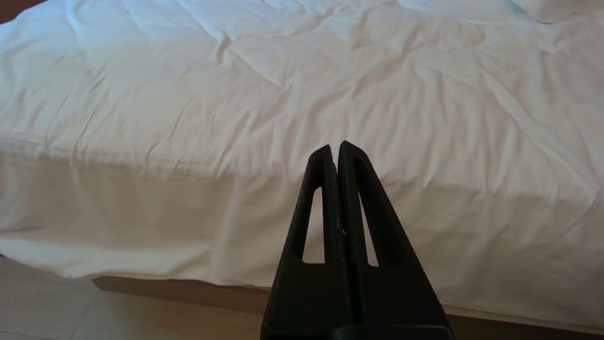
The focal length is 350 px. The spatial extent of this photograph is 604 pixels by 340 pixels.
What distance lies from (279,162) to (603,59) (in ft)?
1.715

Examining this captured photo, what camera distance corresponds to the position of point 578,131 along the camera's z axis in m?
0.417

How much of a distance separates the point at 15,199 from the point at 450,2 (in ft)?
2.875

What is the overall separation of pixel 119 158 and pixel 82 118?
9.0 cm

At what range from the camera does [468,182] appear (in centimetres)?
39.7

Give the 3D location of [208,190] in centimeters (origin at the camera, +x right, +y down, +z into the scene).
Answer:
(-12.1, 2.7, 45.5)

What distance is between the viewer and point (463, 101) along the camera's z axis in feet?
1.511

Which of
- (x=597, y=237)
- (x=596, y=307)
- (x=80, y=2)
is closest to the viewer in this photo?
(x=597, y=237)

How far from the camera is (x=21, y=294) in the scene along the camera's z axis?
0.898m

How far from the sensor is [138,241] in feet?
1.854

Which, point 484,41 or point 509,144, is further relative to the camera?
point 484,41

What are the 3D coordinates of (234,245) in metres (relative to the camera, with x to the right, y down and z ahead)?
(-0.096, 0.106, 0.496)

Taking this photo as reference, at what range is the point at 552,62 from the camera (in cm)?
52.7

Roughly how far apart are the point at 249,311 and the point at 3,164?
0.566m

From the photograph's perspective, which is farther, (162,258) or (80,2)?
(80,2)

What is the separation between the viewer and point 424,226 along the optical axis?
425 millimetres

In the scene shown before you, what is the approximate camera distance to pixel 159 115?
477mm

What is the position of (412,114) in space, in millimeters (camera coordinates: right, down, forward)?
(140, -70, 446)

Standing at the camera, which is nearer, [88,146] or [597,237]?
[597,237]

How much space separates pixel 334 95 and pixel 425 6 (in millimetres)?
386

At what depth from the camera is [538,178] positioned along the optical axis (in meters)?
0.389

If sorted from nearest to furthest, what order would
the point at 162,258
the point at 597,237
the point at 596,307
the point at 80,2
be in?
the point at 597,237 → the point at 596,307 → the point at 162,258 → the point at 80,2

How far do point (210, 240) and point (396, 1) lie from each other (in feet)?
1.976
